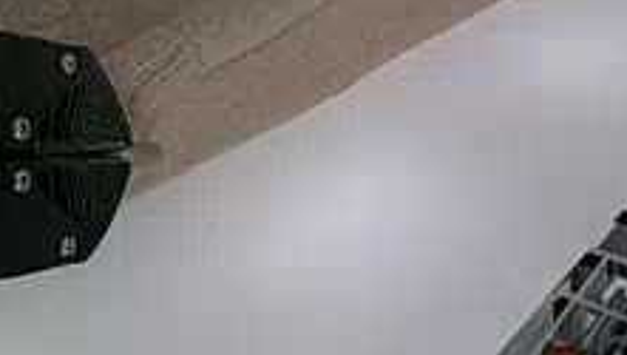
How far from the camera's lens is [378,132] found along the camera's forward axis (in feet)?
1.416

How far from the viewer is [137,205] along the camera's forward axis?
1.049ft

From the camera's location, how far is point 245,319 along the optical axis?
38.6 cm

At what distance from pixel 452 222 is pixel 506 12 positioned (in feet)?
0.600

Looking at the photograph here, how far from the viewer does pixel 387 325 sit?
488mm

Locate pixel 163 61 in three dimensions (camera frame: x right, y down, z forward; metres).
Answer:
(-0.070, -0.054, 0.287)

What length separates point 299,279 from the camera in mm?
411

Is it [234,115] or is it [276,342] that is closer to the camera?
[234,115]

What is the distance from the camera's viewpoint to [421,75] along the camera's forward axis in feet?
1.478

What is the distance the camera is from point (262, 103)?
320 mm

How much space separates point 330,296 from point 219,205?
0.405 feet

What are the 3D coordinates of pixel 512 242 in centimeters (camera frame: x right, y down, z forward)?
(19.4, 6.4, 59.8)

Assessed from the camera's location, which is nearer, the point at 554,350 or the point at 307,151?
the point at 307,151

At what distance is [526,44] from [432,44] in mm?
137

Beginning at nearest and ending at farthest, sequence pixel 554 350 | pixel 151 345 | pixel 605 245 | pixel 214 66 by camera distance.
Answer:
pixel 214 66 < pixel 151 345 < pixel 554 350 < pixel 605 245

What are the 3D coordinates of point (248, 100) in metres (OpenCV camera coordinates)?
(-0.033, -0.039, 0.315)

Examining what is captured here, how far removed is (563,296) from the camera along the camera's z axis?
2.214 m

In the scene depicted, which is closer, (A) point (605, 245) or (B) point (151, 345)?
(B) point (151, 345)

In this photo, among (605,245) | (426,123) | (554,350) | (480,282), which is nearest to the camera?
(426,123)

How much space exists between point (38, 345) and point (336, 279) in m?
0.200

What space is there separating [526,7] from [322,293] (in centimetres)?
30.8

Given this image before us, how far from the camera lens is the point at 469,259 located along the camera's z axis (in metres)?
0.552

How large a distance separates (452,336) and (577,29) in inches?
12.73
